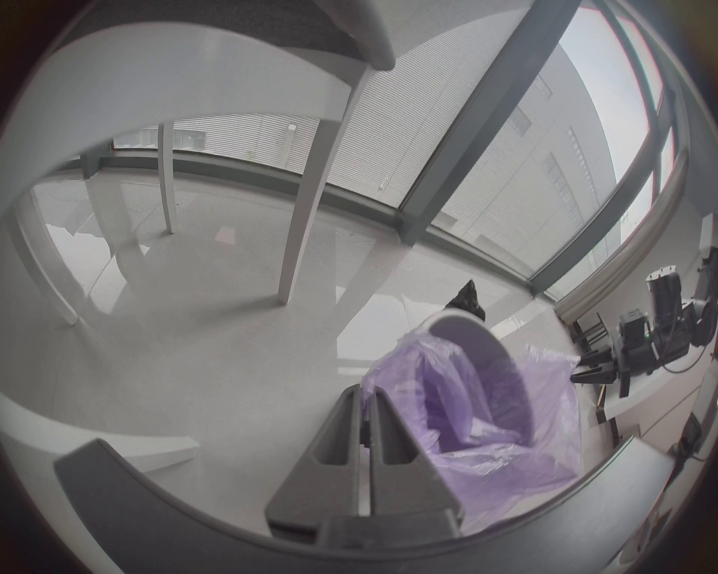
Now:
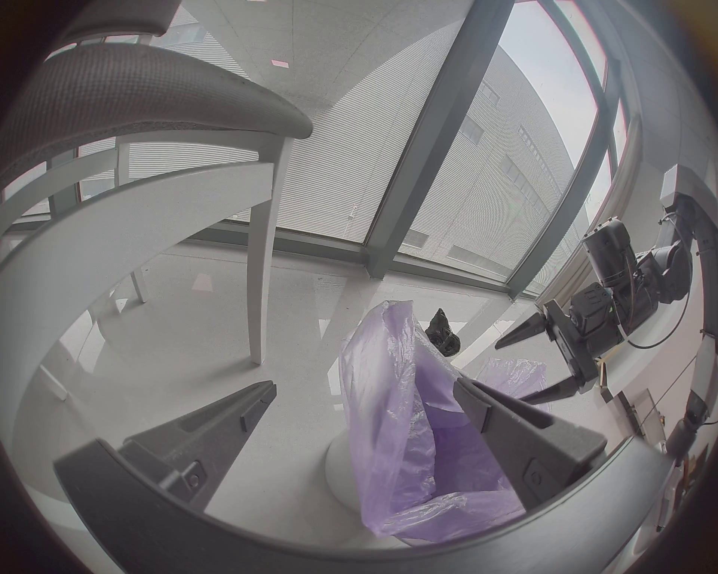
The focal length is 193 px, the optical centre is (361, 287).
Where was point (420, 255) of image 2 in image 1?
[451, 233]
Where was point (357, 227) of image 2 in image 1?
[392, 193]
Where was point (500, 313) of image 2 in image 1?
[519, 307]
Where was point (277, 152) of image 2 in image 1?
[357, 78]
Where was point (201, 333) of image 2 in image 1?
[228, 267]
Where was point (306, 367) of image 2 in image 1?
[330, 314]
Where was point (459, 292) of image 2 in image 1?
[484, 276]
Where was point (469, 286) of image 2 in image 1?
[494, 273]
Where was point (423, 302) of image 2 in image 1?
[450, 275]
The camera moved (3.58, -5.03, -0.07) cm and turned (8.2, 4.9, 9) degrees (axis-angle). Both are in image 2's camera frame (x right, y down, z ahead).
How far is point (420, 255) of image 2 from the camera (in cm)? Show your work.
Same point in image 1: (451, 233)
Lens distortion: too large to triangulate
Depth ~ 103.4 cm
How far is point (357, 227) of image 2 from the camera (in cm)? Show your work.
Same point in image 1: (392, 193)
Lens distortion: small
With the camera's turn undone = (392, 193) rotated by (-8.2, -4.9, -9) degrees = (362, 223)
Shift in x = 362 - 357 = 5 px, too small to triangulate
Depth ~ 82.8 cm
